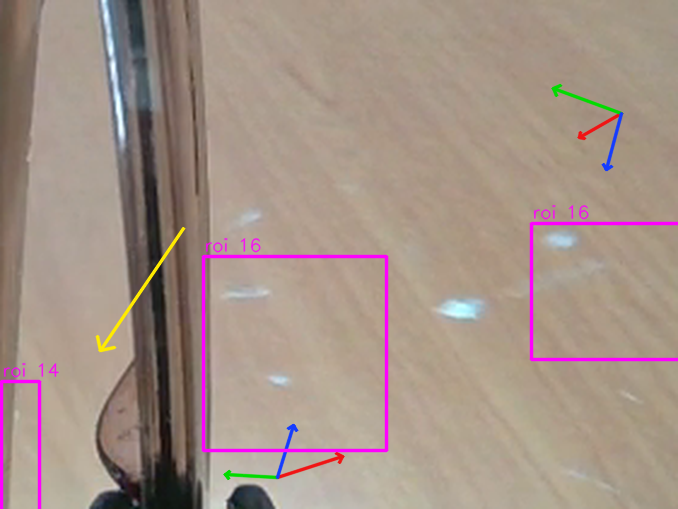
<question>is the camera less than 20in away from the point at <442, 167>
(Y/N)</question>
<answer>Y</answer>
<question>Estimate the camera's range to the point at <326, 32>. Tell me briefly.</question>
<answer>Its depth is about 15.1in.</answer>
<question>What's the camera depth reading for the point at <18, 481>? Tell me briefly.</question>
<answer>The depth is 15.2in.</answer>
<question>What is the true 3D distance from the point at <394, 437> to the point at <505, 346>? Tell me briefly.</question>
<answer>Roughly 1.9in in a straight line.</answer>
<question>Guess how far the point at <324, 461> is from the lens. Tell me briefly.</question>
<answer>That's 13.2in.</answer>
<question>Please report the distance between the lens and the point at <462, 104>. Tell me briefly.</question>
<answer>Somewhere near 13.7in.</answer>
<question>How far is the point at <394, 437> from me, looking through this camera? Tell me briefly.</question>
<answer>Depth: 12.8in.</answer>
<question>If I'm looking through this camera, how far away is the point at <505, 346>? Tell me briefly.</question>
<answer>About 12.6in from the camera.</answer>
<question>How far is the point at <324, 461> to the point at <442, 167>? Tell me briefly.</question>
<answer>Just about 4.4in.</answer>
